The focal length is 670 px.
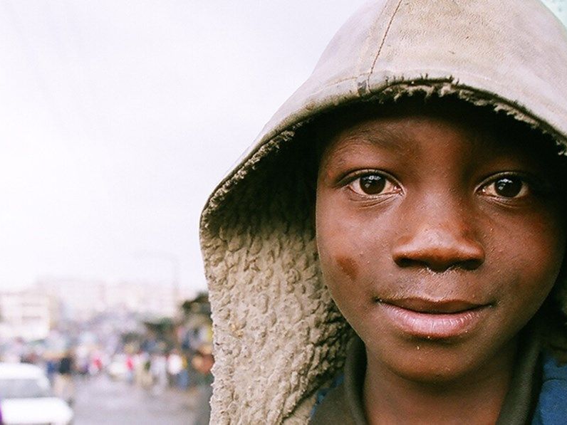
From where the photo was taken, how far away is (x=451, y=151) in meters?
1.07

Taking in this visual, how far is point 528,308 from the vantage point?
1.14m

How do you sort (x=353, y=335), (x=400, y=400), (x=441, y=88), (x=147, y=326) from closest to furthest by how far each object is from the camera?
(x=441, y=88)
(x=400, y=400)
(x=353, y=335)
(x=147, y=326)

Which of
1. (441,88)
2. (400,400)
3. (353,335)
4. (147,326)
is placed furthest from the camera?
(147,326)

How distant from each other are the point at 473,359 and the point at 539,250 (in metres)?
0.21

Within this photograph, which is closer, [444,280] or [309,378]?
[444,280]

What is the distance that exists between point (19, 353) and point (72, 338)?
24.6 m

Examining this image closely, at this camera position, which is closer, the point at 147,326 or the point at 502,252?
the point at 502,252

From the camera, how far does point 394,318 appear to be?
1.11m

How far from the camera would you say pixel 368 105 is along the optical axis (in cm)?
113

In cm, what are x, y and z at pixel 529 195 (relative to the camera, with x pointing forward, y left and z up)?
(113, -41, 3)

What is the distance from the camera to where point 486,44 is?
1.08 meters

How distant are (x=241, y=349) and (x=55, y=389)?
2214 cm

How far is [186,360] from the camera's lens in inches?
865

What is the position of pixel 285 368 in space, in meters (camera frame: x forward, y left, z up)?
(1.50, 0.00, -0.35)

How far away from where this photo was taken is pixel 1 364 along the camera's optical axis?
45.3 feet

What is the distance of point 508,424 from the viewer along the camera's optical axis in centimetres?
121

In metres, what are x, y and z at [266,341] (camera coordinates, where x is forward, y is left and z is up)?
(1.51, 0.04, -0.29)

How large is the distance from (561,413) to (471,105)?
1.89ft

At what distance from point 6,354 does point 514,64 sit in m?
34.1

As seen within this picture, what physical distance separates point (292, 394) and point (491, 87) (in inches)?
32.5

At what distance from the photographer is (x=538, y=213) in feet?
3.69

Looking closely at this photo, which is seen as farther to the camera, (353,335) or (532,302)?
(353,335)
